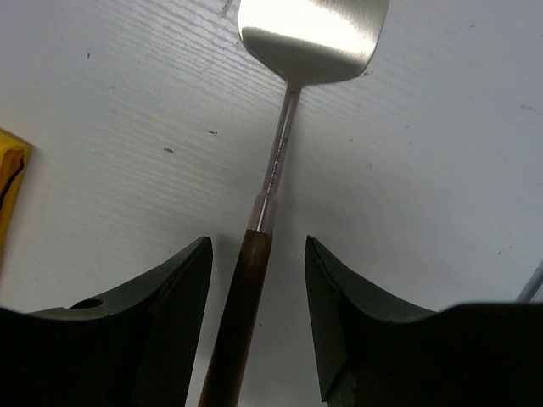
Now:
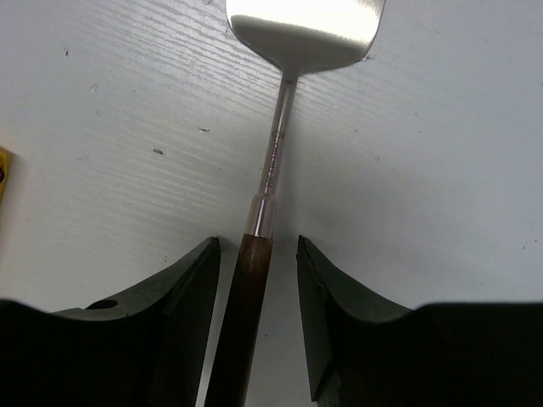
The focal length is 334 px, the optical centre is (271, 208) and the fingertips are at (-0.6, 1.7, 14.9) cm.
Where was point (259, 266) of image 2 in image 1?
[259, 260]
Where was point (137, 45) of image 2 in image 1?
[154, 51]
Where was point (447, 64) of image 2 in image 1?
[437, 83]
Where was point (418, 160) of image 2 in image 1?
[407, 169]
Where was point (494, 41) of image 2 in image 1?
[479, 65]
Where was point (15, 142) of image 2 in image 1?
[36, 135]
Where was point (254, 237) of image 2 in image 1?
[256, 233]
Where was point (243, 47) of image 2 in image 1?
[251, 58]
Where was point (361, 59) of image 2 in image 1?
[359, 75]
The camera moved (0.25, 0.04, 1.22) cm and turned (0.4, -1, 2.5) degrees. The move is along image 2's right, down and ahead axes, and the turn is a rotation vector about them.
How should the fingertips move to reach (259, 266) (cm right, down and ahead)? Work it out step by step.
Same point in image 1: (259, 260)
Lens distortion: small
Corrected for the turn = (259, 260) rotated by (-0.4, 1, -2.5) degrees = (267, 263)
Parallax in x = 267 - 259 = 8 px, too small to triangulate
Depth by eye ≈ 12.8 cm
Right of the camera = (x - centre x) * depth / focal length = (259 - 271) * 12.8 / 334 = -0.5 cm
Down from the camera = (y - centre y) * depth / focal length = (266 - 208) * 12.8 / 334 = 2.2 cm
From the fingertips = (right, down, depth) - fingertips = (-0.5, 2.2, 12.8) - (-0.6, 1.7, 14.9) = (0.1, 0.5, -2.1) cm
Between the fingers? maybe
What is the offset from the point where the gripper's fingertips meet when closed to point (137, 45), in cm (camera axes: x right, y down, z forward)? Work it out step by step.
Same point in image 1: (154, 51)
Lens distortion: small
Corrected for the turn = (154, 51) rotated by (-0.4, 1, -2.5) degrees = (154, 60)
Parallax in x = 154 - 137 = 17 px
Pixels from centre = 154 - 271 = -117 px
Depth = (focal length * move right - pixels from centre * move ahead) / parallax = (334 * 0.25 - (-117) * 1.22) / 17 = (83.5 - (-142.74)) / 17 = 226.24 / 17 = 13.3 cm
Right of the camera = (x - centre x) * depth / focal length = (137 - 271) * 13.3 / 334 = -5.3 cm
Down from the camera = (y - centre y) * depth / focal length = (45 - 208) * 13.3 / 334 = -6.5 cm
From the fingertips = (right, down, depth) - fingertips = (-5.3, -6.5, 13.3) - (-0.6, 1.7, 14.9) = (-4.7, -8.2, -1.6) cm
Between the fingers? no
